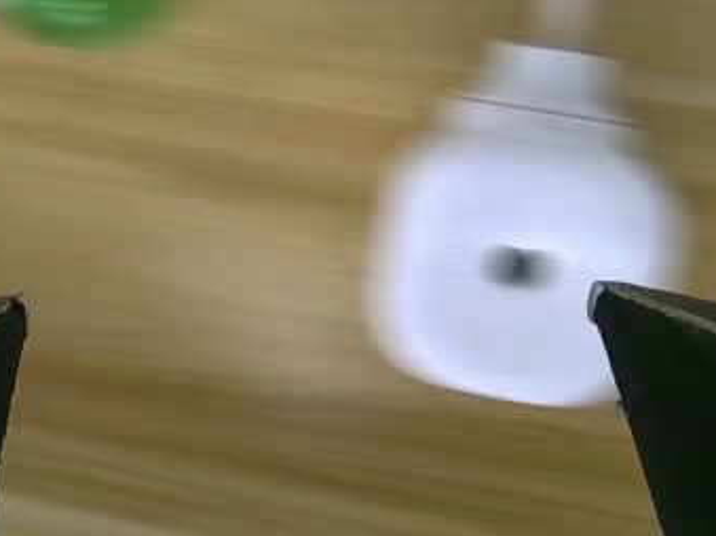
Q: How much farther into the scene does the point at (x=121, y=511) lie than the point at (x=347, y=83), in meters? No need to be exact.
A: The point at (x=121, y=511) is 0.04 m farther back.
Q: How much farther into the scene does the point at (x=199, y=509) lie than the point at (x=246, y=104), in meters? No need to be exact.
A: The point at (x=199, y=509) is 0.03 m farther back.
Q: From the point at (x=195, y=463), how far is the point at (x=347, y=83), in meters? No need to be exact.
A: Just about 0.11 m.
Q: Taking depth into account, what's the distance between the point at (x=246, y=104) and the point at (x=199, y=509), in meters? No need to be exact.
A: My estimate is 0.11 m.
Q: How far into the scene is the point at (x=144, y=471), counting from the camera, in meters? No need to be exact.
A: The point at (x=144, y=471) sits about 0.22 m away.
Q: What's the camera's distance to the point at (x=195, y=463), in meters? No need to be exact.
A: That's 0.22 m.
